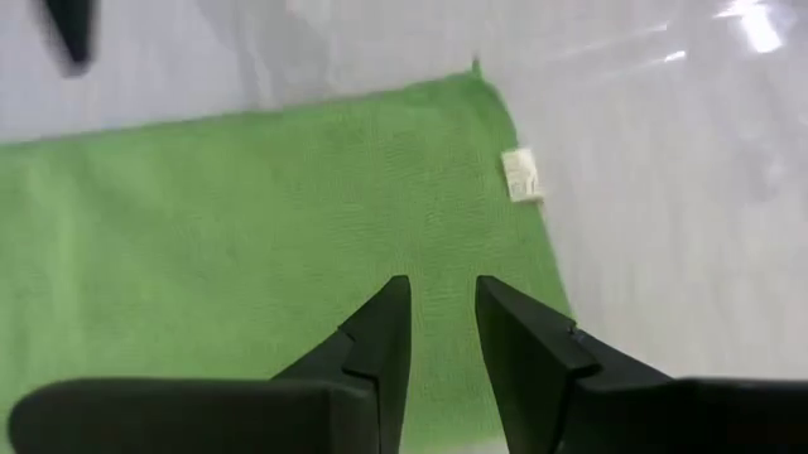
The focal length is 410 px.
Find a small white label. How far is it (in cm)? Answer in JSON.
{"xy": [518, 159], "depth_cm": 17.9}
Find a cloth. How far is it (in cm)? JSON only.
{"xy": [206, 235], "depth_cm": 17.1}
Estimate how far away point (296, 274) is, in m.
0.167
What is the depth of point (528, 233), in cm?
17.1
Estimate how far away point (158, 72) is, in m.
0.192
